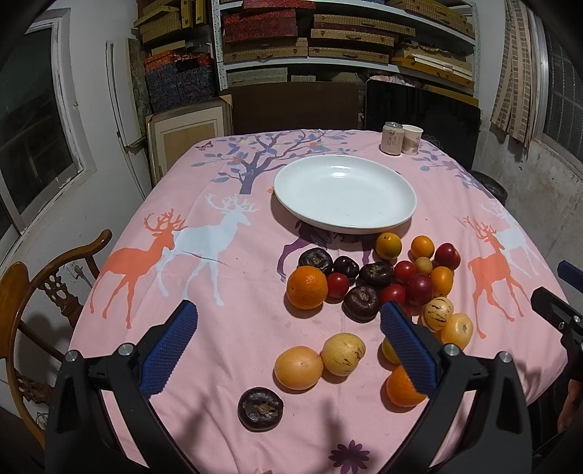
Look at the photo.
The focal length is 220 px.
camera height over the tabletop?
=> around 8.8 inches
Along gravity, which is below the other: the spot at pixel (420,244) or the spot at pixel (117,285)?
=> the spot at pixel (117,285)
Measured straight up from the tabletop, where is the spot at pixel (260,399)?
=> around 0.8 inches
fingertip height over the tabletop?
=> around 4.3 inches
